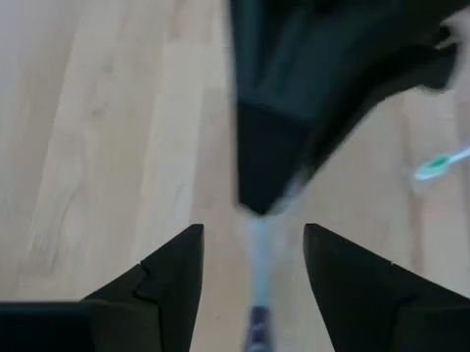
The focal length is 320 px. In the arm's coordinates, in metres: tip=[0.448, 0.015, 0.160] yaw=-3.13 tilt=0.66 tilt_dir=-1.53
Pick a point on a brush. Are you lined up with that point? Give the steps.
Brush: pixel (258, 264)
Spot straight below the gripper: (240, 262)
Error right in the image: about 0.014 m
Error up in the image: about -0.001 m
Image right, in the arm's axes = (cos(yaw), sin(yaw)) = (cos(-3.13), sin(-3.13)) = (-1.000, -0.012)
Image up, in the arm's axes = (-sin(yaw), cos(yaw)) = (0.012, -1.000)
Move = error right * image right + error up * image up = 0.014 * (-1.000, -0.012) + (-0.001) * (0.012, -1.000) = (-0.014, 0.001) m
Goal = tip + move = (0.448, 0.015) + (-0.014, 0.001) = (0.434, 0.016) m
Length of the move = sqrt((-0.014)^2 + 0.001^2) = 0.014 m
Lined up (within 0.02 m)? 0.014 < 0.02, so yes
